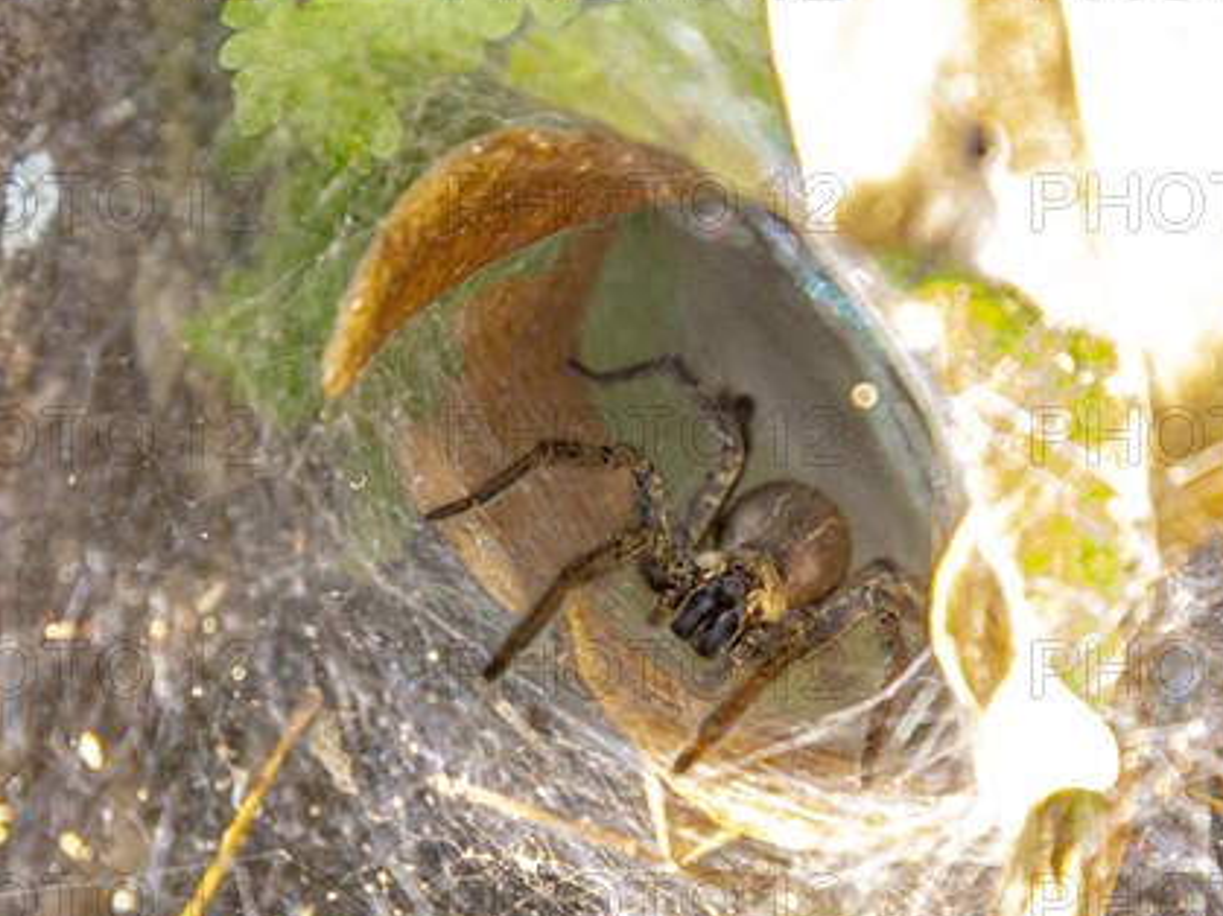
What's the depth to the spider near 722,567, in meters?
Depth: 0.209 meters.
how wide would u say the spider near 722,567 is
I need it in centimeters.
About 3.3 centimeters, judging by the image.
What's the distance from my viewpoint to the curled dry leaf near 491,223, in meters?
About 0.178 meters.
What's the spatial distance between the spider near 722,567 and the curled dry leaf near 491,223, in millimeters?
Somewhere around 44 millimeters.
